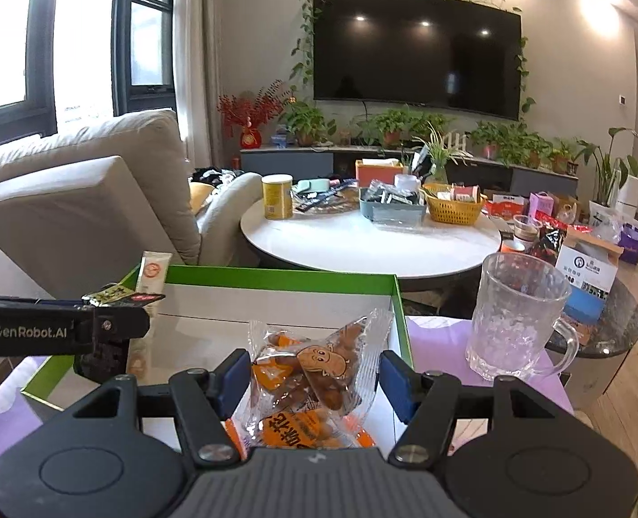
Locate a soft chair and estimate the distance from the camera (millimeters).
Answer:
[87, 198], 445 millimeters

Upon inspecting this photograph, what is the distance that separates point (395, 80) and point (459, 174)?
2.699 feet

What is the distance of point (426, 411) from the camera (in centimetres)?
7.0

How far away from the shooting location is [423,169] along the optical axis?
1.170 metres

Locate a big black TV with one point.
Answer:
(417, 50)

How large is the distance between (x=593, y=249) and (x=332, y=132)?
81.26 inches

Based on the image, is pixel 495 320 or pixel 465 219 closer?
pixel 495 320

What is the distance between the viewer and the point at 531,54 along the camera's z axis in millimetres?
1836

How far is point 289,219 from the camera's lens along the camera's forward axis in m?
0.931

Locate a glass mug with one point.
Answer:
(513,315)

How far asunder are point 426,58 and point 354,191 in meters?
1.706

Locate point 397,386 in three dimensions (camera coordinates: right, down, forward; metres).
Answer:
(0.027, 0.043, 0.105)

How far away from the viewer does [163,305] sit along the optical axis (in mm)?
350

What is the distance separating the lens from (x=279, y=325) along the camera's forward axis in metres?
0.348

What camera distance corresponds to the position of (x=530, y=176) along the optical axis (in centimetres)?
209.9

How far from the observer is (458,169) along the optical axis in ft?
7.283

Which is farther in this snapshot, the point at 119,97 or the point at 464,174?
the point at 464,174

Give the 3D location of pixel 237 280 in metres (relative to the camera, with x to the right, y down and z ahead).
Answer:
(-0.082, 0.022, 0.332)

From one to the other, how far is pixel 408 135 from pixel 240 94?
128.4 cm
